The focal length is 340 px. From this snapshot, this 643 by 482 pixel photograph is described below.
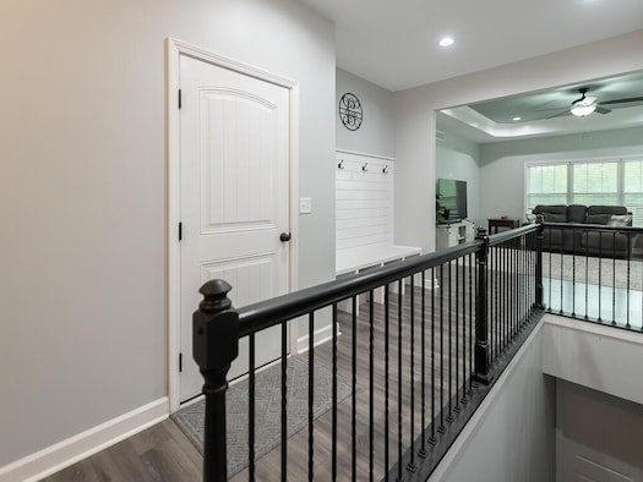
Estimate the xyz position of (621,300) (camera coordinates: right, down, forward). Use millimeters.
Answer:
(3408, 671, 3692)

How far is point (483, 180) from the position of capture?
9222 mm

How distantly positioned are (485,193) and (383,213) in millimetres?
5874

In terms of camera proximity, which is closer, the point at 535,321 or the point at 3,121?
the point at 3,121

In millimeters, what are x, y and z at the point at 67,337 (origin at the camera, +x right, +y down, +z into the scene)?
(-1208, 458, 1700)

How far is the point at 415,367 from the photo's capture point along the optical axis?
2.53 metres

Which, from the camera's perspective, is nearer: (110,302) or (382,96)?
(110,302)

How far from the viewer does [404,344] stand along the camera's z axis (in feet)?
9.71

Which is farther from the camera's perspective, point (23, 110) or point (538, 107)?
point (538, 107)

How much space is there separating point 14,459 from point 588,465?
17.8 ft

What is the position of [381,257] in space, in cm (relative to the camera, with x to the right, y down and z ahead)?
(71, 19, 393)

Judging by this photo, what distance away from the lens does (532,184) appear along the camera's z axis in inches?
333

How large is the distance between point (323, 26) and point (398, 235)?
2.87m

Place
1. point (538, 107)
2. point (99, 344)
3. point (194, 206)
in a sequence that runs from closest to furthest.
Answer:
1. point (99, 344)
2. point (194, 206)
3. point (538, 107)

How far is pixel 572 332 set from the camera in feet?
10.4

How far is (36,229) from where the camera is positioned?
5.24 feet

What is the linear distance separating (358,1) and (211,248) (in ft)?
7.43

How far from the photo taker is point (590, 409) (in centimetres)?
390

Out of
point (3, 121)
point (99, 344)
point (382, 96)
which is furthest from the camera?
point (382, 96)

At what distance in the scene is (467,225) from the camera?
7.53 m

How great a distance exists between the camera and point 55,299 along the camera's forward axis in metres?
1.66

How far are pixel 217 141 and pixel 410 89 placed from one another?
11.2ft

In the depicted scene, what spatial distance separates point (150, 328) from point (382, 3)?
115 inches
